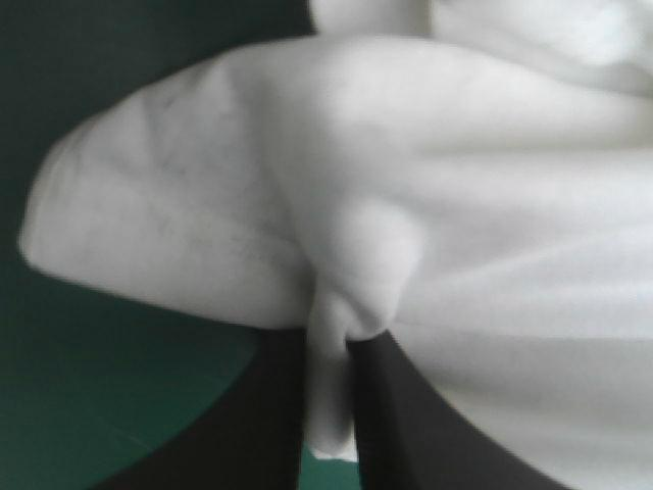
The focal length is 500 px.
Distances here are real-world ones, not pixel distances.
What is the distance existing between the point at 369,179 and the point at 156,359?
6.3 centimetres

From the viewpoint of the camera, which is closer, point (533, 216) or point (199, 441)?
point (199, 441)

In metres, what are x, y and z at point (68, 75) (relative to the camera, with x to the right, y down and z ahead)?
(-0.043, -0.025, 0.086)

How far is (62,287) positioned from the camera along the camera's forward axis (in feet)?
0.340

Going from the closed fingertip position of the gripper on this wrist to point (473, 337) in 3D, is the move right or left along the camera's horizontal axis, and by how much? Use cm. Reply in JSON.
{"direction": "right", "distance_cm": 3.3}

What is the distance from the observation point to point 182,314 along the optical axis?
109 mm

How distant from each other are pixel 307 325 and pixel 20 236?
60mm

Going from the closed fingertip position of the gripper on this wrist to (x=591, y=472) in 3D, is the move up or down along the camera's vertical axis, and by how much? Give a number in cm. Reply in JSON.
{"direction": "down", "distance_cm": 3.5}

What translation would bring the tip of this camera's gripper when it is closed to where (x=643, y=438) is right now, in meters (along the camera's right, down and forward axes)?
(0.081, 0.024, 0.009)

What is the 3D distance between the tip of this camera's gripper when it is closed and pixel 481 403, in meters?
0.038

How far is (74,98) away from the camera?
0.287ft

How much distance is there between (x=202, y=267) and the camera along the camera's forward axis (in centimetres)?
10.4

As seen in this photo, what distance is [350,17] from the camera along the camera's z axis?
8.7 centimetres

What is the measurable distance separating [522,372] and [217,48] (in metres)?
0.098

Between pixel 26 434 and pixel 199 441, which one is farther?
pixel 26 434

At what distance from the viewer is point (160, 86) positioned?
0.090m

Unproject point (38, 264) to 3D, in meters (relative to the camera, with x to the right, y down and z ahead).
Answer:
(-0.057, 0.009, 0.101)

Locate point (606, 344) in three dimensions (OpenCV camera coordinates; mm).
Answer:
(66, 29, 120)

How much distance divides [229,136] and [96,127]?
2.3 cm

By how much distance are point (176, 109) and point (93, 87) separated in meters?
0.014

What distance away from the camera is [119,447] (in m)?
0.123

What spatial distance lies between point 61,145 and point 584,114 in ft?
0.320

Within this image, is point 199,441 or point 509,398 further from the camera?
point 509,398

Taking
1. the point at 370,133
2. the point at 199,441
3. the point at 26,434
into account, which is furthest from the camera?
the point at 26,434

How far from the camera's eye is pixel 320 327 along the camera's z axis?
106 mm

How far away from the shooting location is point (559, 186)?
0.100 m

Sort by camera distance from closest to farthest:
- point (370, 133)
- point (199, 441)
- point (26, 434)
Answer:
point (199, 441) → point (370, 133) → point (26, 434)
